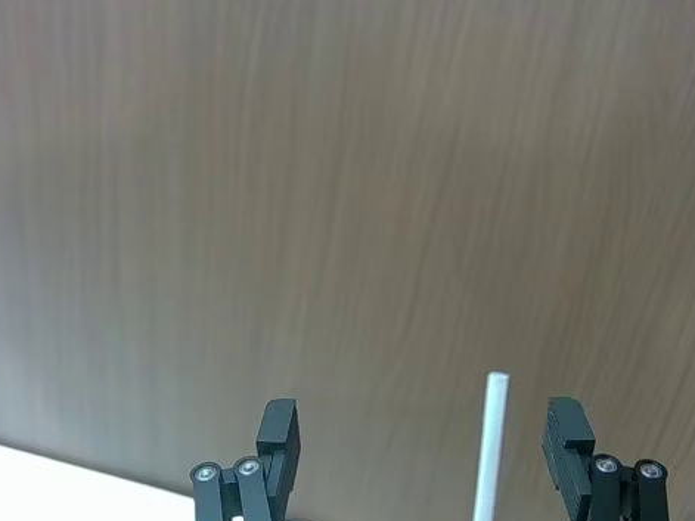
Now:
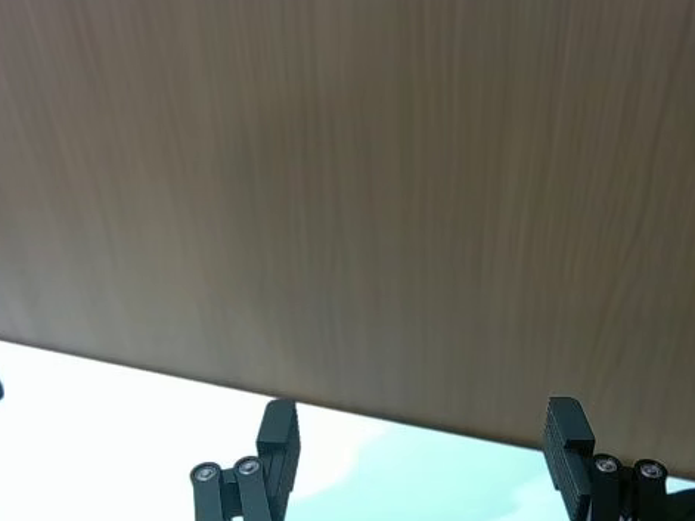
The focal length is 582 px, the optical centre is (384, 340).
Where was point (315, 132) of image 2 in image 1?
[102, 179]
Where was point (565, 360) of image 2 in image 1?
[342, 446]
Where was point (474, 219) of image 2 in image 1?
[260, 294]
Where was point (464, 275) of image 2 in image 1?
[247, 349]
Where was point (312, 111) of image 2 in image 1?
[101, 157]
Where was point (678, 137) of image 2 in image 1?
[451, 249]
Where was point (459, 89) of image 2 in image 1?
[253, 165]
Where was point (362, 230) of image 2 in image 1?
[145, 288]
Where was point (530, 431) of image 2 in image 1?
[305, 513]
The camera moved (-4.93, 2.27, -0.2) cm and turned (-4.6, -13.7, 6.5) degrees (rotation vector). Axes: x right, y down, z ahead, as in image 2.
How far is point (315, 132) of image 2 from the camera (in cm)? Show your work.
Match in image 1: (102, 179)
Lens distortion: small
Without the rotation = (102, 179) rotated by (4.6, 13.7, -6.5) degrees = (237, 167)
Disparity in x = 237 - 315 = -78 px
Pixels from centre = 237 - 384 = -147 px
Depth = (focal length × move right - pixels from centre × move ahead) / disparity = (582 × (-4.93) - (-147) × (-0.2)) / (-78) = (-2869.26 - 29.4) / (-78) = -2898.66 / (-78) = 37.2 cm
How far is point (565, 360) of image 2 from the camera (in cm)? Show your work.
Match in image 1: (342, 446)
Lens distortion: small
Without the rotation = (342, 446) rotated by (4.6, 13.7, -6.5) degrees = (491, 395)
Disparity in x = 491 - 565 = -74 px
Pixels from centre = 491 - 384 = 107 px
Depth = (focal length × move right - pixels from centre × move ahead) / disparity = (582 × (-4.93) - 107 × (-0.2)) / (-74) = (-2869.26 - (-21.4)) / (-74) = -2847.86 / (-74) = 38.5 cm
